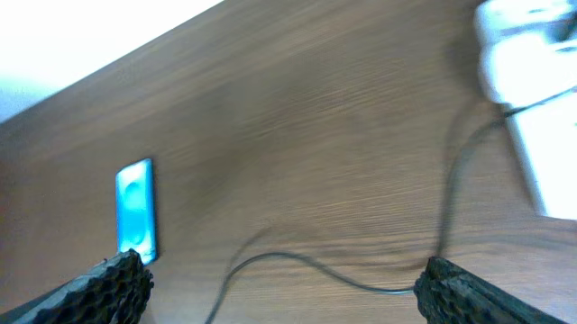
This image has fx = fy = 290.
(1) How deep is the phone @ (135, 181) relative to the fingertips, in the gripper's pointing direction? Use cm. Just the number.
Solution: 34.0
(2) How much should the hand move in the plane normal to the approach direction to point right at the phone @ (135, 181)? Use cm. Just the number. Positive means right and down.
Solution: (-24.4, 15.3)
